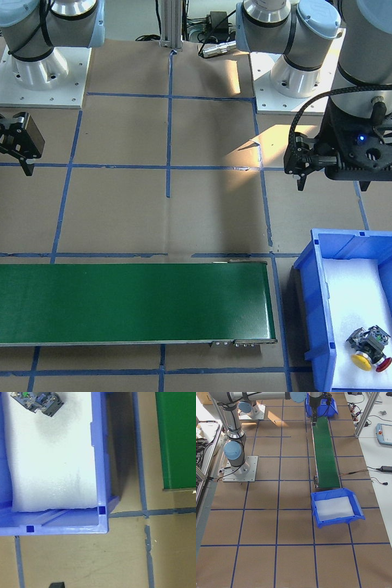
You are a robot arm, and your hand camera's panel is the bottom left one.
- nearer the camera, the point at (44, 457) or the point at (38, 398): point at (38, 398)
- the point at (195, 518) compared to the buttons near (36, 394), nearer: buttons near (36, 394)
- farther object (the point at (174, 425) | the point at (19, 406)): point at (19, 406)
